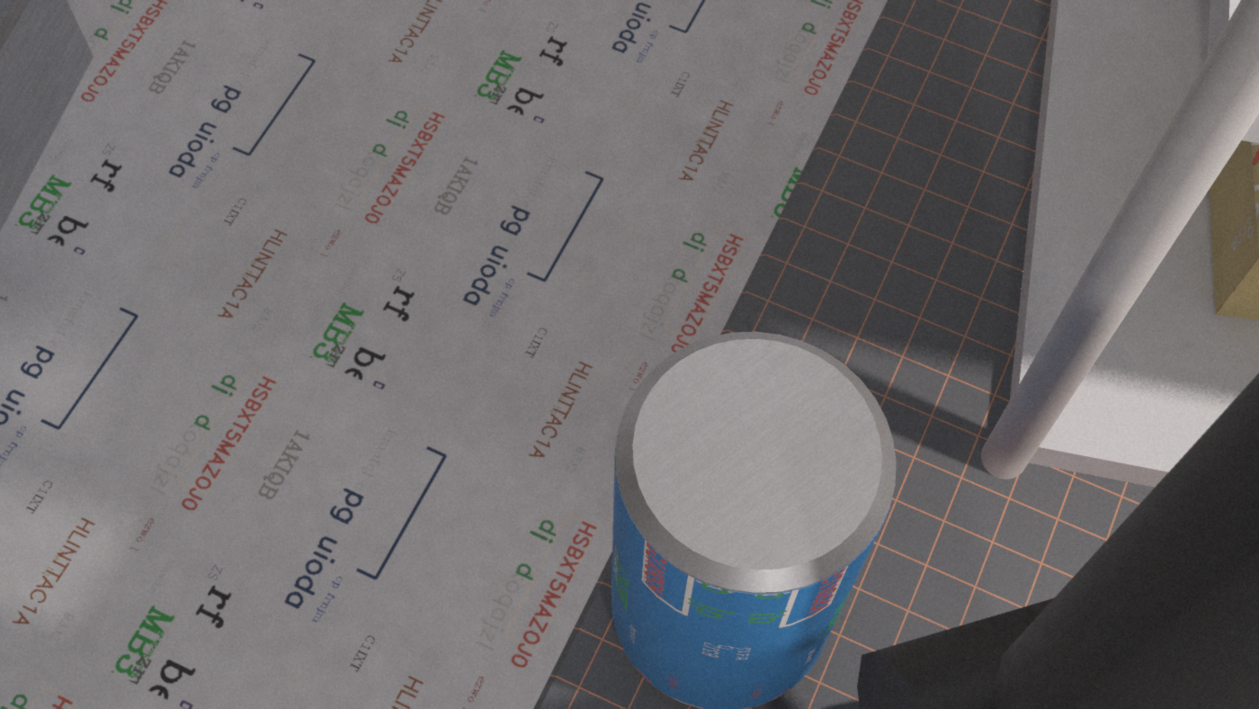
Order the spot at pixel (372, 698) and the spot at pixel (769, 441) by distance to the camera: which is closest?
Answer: The spot at pixel (769, 441)
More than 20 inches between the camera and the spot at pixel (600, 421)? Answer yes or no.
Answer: Yes
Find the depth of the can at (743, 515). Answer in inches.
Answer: About 14 inches
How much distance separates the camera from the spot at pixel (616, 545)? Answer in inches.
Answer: About 16 inches
